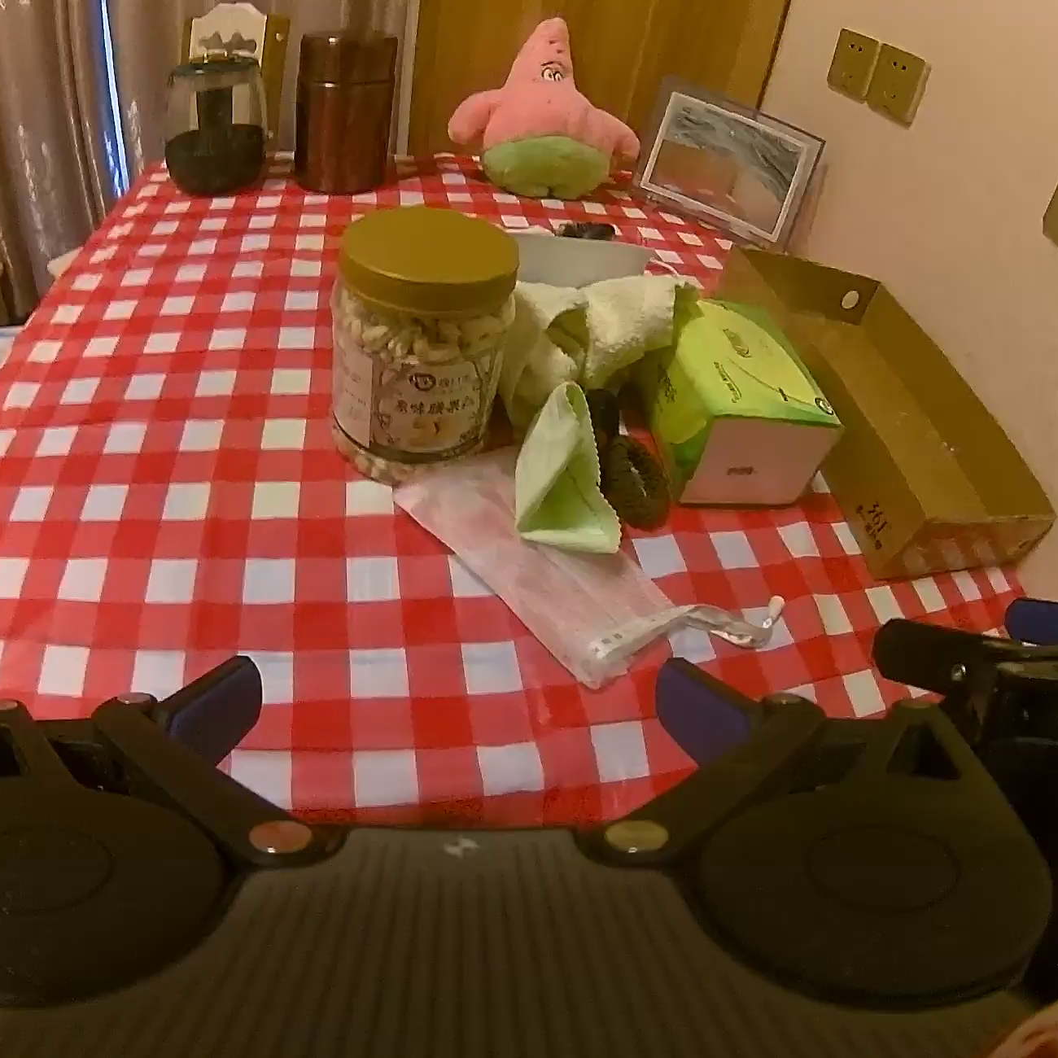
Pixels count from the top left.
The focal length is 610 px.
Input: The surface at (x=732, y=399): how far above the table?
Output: 0.082 meters
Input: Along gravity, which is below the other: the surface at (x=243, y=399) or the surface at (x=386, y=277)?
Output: the surface at (x=243, y=399)
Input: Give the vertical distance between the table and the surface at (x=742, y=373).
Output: 0.084 meters
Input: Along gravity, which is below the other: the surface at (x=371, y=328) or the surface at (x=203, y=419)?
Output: the surface at (x=203, y=419)
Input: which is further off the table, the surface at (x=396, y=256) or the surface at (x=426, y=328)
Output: the surface at (x=396, y=256)
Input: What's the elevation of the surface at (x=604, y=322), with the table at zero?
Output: 0.073 meters
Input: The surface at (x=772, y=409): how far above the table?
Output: 0.083 meters
